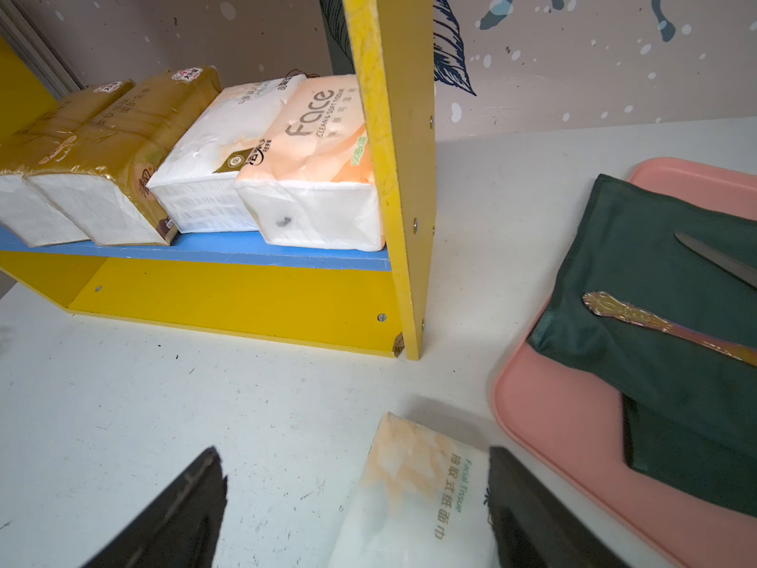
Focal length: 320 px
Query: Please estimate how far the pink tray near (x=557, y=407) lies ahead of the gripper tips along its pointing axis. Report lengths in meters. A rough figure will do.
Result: 0.13 m
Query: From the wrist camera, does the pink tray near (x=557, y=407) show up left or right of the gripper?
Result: right
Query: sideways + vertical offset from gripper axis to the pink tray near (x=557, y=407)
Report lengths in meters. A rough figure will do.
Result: 0.17 m to the right, 0.12 m down
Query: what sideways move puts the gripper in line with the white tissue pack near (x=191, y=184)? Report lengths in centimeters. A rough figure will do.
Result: 11 cm to the left
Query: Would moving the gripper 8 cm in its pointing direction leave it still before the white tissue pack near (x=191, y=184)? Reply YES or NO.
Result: YES
